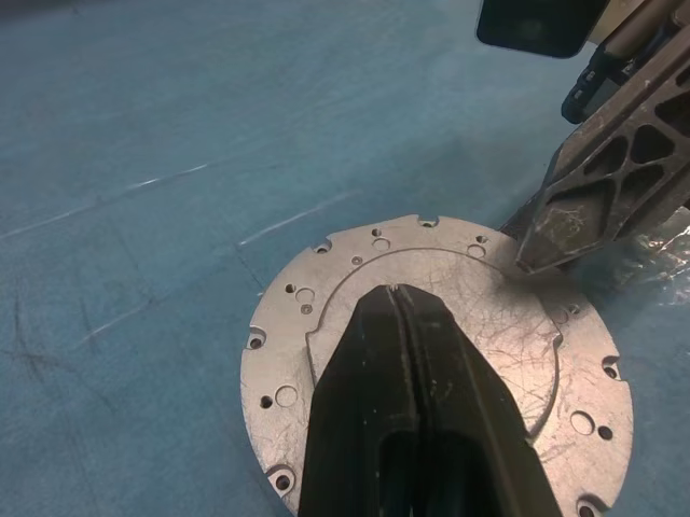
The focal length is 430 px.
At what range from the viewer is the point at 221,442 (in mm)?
128

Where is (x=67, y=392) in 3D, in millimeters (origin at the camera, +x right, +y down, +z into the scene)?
(-90, 43, 138)

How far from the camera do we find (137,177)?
0.671 feet

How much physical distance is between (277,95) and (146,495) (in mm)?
210

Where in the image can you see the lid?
(283,361)

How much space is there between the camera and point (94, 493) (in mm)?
120

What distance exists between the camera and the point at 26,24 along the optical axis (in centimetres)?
31.1

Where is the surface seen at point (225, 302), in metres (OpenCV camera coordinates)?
(-0.044, 0.015, 0.159)

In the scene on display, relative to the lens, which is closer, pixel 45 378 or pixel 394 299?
pixel 394 299

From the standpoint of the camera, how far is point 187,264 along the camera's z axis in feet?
0.561

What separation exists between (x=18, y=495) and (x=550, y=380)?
14.9cm

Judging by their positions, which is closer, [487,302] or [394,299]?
[394,299]

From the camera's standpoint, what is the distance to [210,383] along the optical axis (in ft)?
0.457

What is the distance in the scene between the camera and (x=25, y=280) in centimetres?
16.7

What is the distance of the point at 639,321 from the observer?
15.1cm

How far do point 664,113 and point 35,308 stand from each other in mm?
208

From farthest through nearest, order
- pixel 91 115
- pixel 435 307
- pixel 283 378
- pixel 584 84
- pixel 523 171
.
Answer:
pixel 91 115 → pixel 523 171 → pixel 584 84 → pixel 283 378 → pixel 435 307

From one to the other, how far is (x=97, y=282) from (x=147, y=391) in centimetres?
5.5
